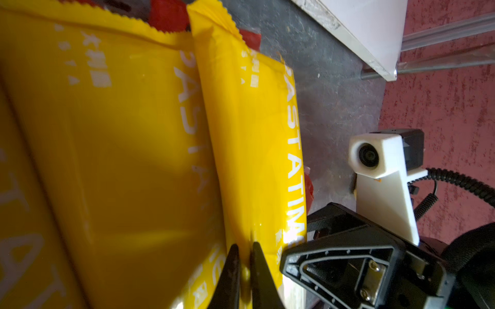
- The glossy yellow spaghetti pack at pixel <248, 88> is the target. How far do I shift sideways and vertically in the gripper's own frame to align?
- 3 millimetres to the right / 75 millimetres up
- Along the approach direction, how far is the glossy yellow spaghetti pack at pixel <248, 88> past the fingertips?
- 36 millimetres
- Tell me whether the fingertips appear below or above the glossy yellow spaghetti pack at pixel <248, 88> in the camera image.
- below
